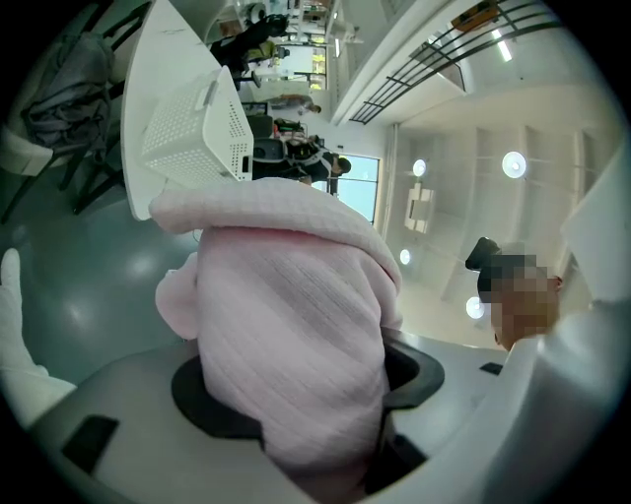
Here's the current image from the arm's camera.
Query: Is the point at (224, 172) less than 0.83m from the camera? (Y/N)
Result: Y.
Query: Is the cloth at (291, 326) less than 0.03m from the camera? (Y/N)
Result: N.
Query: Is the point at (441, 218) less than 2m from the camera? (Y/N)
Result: N.
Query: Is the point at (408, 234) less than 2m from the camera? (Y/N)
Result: N.
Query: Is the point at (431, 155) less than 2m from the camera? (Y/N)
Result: N.
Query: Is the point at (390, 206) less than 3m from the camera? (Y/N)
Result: N.
